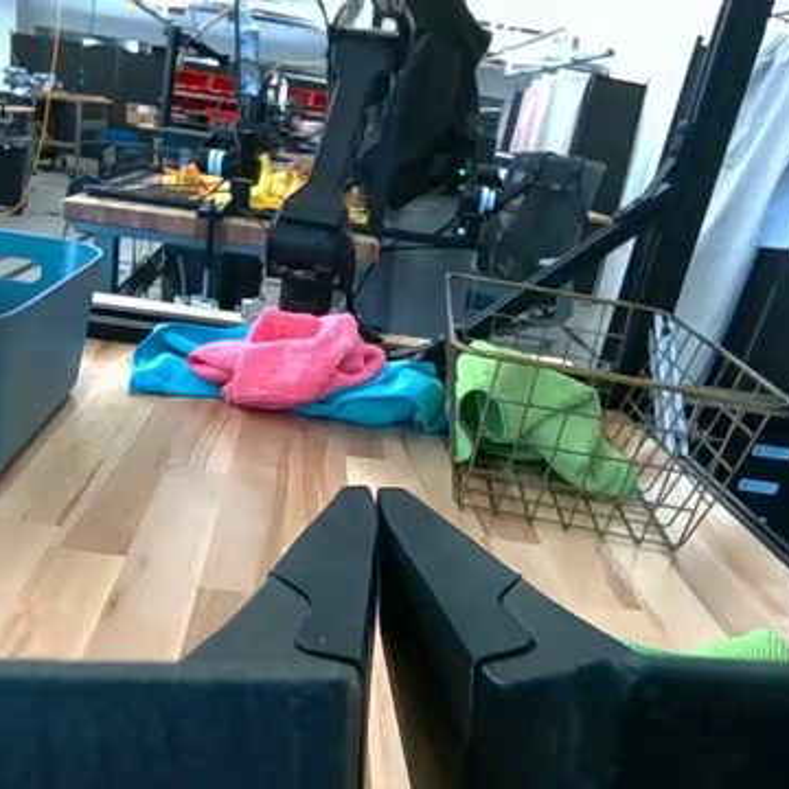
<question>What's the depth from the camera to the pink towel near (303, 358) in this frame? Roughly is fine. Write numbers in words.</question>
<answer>sixty-two centimetres</answer>
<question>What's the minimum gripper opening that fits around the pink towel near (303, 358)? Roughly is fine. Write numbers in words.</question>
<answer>fourteen centimetres</answer>
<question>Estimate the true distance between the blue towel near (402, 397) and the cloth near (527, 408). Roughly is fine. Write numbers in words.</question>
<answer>eleven centimetres</answer>
